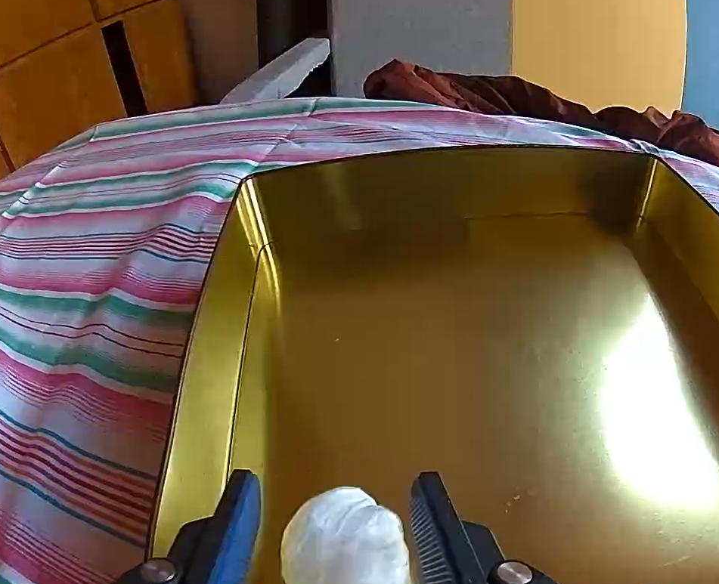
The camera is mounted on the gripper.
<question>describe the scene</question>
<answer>A shiny gold rectangular tray sits on a surface covered with a striped cloth in pink, green and white. A pale rounded lump is between the two gripper jaws at the bottom of the view. Behind the tray there's bunched dark red fabric, and wooden furniture stands at the upper left.</answer>
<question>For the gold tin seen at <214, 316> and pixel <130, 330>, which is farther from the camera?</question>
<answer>pixel <130, 330></answer>
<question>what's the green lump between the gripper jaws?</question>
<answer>It's white, not green; can't tell what it is.</answer>
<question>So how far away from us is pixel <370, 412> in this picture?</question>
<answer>approx. 0.195 m</answer>
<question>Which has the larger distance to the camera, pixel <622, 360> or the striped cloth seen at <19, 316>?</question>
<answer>the striped cloth seen at <19, 316></answer>
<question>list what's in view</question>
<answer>A shiny gold tray, a striped cloth, a white rounded lump, gripper jaws, a bunched dark red fabric and some wooden furniture.</answer>
